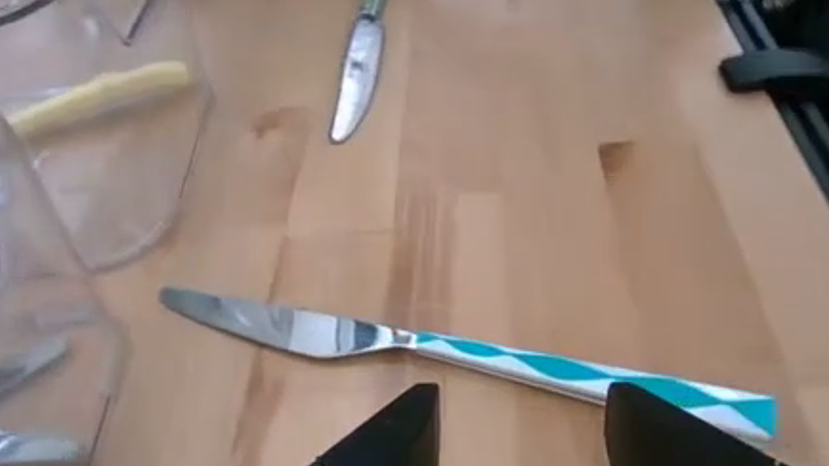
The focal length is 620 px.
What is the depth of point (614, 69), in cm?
33.8
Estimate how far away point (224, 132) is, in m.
0.319
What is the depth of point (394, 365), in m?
0.217
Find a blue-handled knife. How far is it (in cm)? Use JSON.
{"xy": [482, 356], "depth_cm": 21.2}
